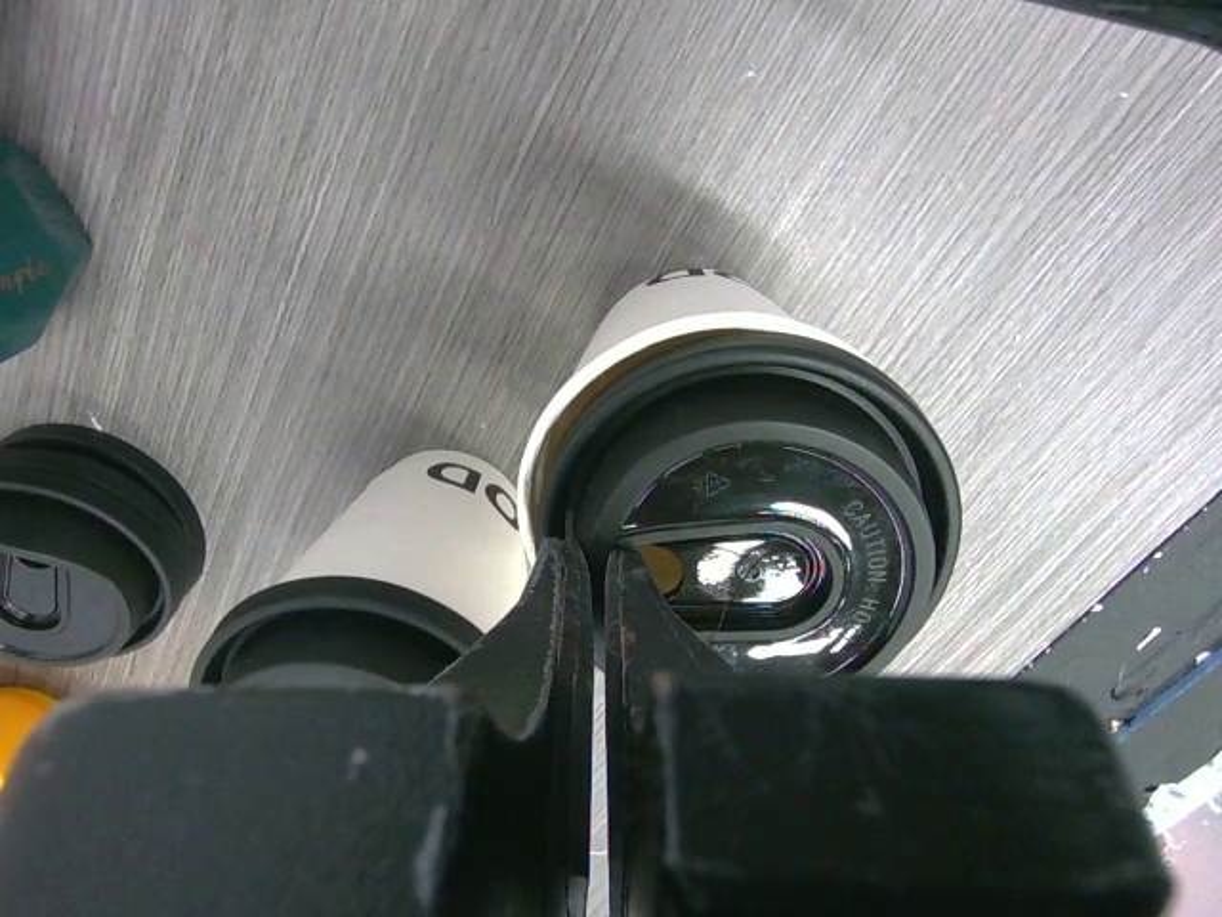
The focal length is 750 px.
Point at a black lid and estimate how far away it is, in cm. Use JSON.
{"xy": [100, 530], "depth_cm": 26.1}
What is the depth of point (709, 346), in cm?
14.2
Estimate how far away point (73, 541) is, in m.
0.254
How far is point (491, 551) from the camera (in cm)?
23.3
